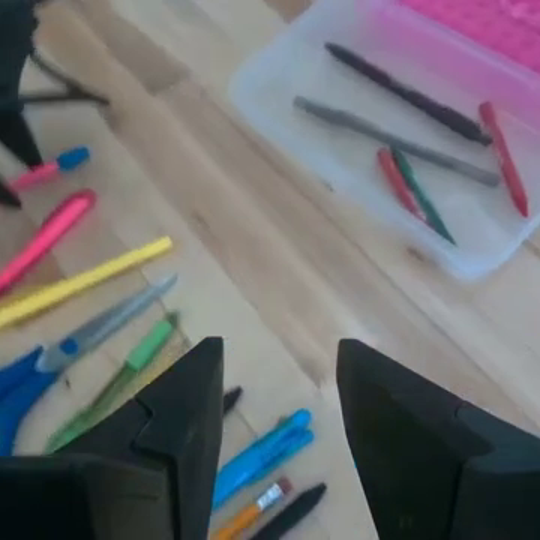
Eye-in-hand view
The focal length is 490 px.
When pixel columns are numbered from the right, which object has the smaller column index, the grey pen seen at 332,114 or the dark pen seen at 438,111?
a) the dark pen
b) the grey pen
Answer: a)
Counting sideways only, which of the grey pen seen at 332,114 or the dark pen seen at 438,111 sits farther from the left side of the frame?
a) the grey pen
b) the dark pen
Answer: b)
